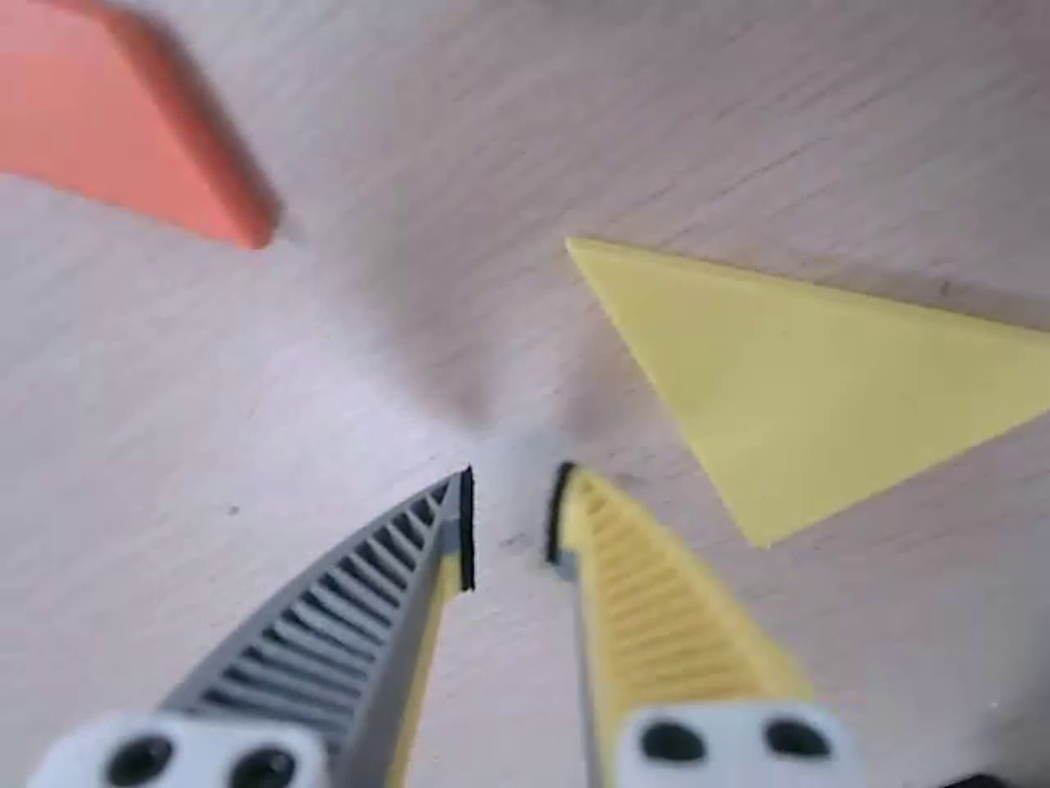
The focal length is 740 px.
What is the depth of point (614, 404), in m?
0.130
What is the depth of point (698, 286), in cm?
11.9
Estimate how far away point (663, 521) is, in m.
0.142
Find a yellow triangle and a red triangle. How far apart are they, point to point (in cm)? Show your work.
Yellow triangle: pixel (811, 394), depth ≈ 13.0 cm
Red triangle: pixel (104, 122), depth ≈ 10.2 cm
Gap in the image plane ≈ 11.4 cm
Depth gap = 13.0 − 10.2 = 2.8 cm
Distance = √(gap in the image plane² + depth gap²) = √(11.4² + 2.8²) = 11.7 cm
